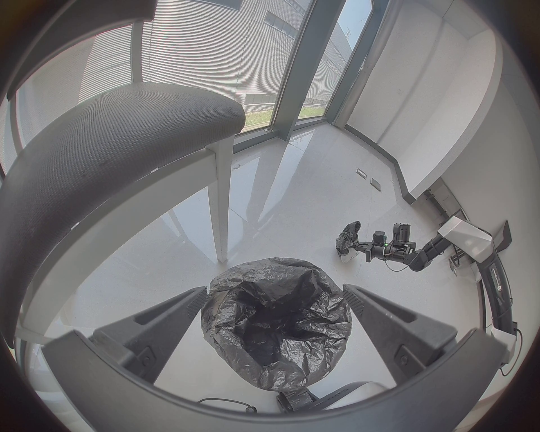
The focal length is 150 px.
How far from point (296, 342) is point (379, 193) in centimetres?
133.8

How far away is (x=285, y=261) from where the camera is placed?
258 mm

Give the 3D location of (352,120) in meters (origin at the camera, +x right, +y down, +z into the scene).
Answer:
(1.398, -1.641, 1.997)

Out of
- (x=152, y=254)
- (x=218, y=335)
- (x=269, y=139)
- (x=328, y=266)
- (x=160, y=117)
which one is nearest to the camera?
(x=160, y=117)

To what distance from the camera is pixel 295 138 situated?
3.903 ft

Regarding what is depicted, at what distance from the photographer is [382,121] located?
1.727 meters

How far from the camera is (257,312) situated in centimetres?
23.4

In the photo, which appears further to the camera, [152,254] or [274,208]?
[274,208]

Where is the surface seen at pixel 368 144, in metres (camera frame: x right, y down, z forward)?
(1.679, -1.234, 2.044)

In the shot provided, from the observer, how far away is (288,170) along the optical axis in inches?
33.84

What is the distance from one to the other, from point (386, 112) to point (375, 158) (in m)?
0.903

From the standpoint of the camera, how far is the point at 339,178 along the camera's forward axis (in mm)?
987

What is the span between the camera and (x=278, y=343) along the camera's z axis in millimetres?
214

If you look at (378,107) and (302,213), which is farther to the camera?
(378,107)

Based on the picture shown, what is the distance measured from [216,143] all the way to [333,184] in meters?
0.921

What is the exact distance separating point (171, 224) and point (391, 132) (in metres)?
3.041

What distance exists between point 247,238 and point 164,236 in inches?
12.03

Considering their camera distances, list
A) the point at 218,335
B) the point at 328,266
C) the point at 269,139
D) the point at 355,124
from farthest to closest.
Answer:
the point at 355,124 → the point at 269,139 → the point at 328,266 → the point at 218,335

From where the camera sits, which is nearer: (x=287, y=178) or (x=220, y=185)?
(x=220, y=185)

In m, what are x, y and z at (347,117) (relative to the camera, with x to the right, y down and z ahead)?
(1.206, -1.553, 1.844)

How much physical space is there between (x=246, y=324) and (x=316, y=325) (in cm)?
12.8

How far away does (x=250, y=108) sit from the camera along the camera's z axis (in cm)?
77.2

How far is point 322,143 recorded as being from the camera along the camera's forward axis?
4.316 ft
